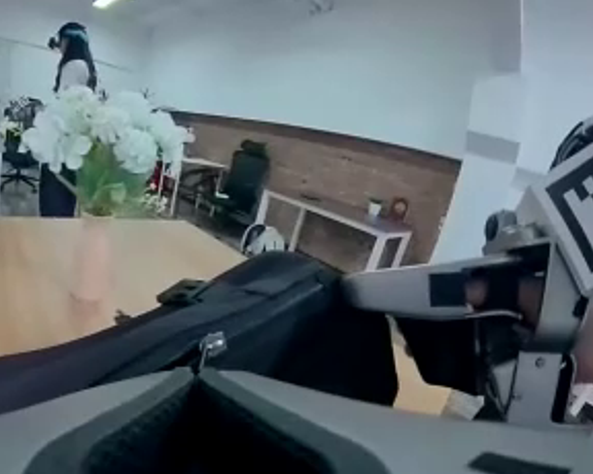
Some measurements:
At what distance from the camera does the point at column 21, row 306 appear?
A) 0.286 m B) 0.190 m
A
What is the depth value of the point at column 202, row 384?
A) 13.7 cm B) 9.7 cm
B
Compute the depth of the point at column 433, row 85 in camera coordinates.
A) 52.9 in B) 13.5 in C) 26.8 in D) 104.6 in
D
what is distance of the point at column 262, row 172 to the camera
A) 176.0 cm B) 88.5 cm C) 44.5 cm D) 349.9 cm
D
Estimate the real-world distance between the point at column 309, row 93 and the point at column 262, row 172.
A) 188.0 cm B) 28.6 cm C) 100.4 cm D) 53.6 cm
C
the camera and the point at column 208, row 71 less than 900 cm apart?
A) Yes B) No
A
